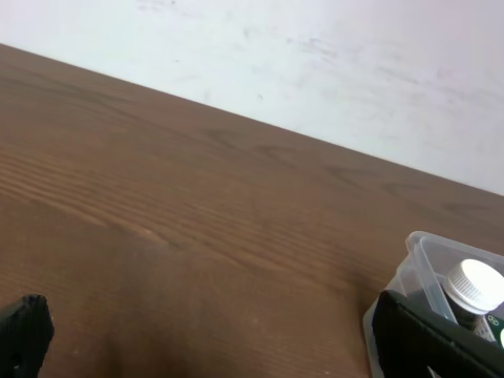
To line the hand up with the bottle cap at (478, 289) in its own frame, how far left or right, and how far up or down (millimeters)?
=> Shift 172 mm right and 76 mm down.
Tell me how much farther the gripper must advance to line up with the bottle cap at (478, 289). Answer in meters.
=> Estimated 0.091 m.
